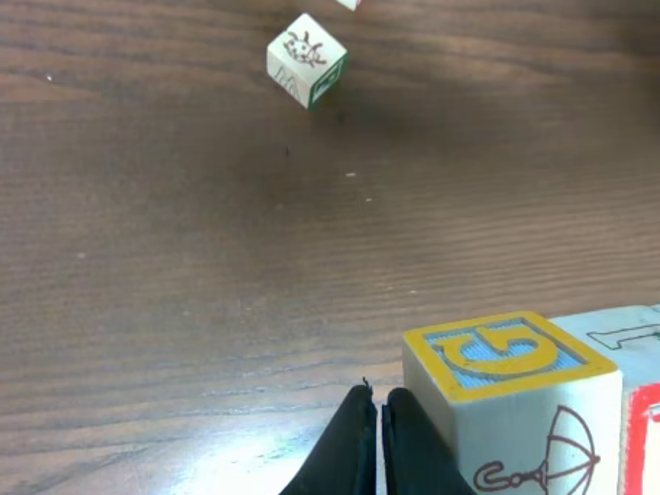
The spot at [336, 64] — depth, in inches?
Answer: 9.9
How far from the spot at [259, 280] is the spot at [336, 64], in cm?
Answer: 12.2
